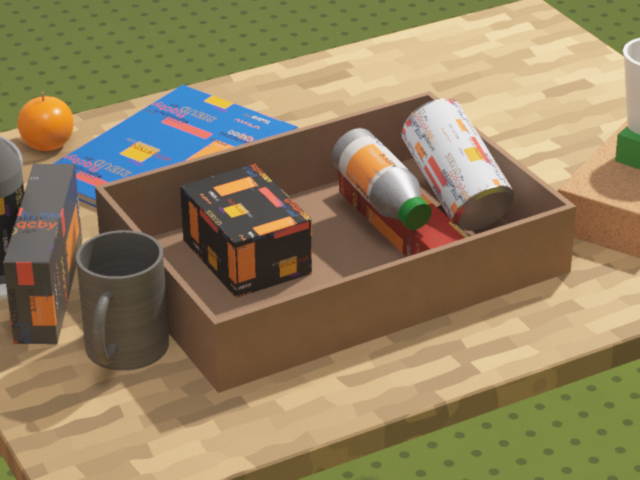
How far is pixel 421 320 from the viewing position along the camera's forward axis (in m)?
1.710

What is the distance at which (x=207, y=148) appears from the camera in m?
1.962

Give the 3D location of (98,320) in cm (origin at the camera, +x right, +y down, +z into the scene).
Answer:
(-19.1, 6.9, 158.9)

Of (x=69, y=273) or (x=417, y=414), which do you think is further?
(x=69, y=273)

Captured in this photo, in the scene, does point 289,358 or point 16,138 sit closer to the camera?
point 289,358

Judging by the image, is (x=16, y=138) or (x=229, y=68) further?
(x=229, y=68)

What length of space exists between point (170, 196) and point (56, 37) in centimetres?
215.8

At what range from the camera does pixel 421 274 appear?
168.1cm

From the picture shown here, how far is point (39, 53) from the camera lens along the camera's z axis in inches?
151.32

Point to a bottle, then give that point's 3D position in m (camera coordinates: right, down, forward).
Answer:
[381,178], at (0.059, -0.059, 1.767)

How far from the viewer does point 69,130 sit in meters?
1.964

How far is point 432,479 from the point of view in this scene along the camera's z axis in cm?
270.8

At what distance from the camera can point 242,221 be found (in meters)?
1.738

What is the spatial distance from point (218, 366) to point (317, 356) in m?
0.102

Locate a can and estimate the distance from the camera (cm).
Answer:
(457, 164), 177.3 cm

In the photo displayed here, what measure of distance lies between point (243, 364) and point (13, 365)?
0.213m

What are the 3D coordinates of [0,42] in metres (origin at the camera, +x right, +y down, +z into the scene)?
(-0.673, -0.416, 3.887)

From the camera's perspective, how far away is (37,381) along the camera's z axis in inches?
64.73

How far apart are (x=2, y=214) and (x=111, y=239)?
0.125 metres
